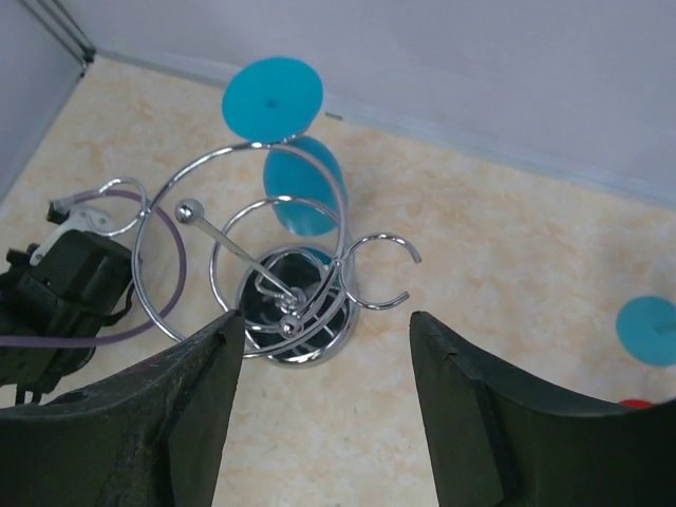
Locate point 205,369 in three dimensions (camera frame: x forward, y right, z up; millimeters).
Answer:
(101, -32, -27)

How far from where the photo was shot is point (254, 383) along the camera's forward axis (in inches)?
18.70

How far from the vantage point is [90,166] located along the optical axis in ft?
1.942

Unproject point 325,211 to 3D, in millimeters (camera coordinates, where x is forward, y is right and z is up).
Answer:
(330, -10, 36)

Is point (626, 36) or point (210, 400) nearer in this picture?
point (210, 400)

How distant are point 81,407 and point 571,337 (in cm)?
48.9

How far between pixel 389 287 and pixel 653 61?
32.5cm

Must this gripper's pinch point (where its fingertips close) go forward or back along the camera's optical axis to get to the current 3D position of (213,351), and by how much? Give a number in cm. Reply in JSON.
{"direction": "back", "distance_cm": 4.0}

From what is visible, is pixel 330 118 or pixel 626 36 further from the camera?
pixel 330 118

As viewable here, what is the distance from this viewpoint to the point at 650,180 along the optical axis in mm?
480

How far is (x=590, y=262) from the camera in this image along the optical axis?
46.9 centimetres

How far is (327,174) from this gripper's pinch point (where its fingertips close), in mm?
138

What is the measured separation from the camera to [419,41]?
0.437 metres

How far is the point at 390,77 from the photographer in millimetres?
501

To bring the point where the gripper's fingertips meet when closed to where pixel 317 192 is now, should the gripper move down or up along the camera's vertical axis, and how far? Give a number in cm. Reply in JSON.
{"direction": "up", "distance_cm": 7.8}

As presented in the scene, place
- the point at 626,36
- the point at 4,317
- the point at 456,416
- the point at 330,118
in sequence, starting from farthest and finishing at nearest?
the point at 330,118, the point at 626,36, the point at 4,317, the point at 456,416

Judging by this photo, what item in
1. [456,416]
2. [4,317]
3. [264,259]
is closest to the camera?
[456,416]

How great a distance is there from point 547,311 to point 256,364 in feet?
1.104

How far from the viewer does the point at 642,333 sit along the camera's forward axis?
438 mm

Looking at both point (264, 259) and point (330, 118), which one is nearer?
point (264, 259)

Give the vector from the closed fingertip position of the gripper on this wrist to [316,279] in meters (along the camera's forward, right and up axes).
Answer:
(0.327, -0.021, -0.005)

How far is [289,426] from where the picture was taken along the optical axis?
45.7cm

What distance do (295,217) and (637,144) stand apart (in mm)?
377

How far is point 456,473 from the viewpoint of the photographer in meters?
0.093

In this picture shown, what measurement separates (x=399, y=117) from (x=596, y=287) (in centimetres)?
31.6

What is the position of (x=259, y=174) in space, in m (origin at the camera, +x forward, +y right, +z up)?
(0.554, -0.105, 0.110)

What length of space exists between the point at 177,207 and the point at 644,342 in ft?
1.578
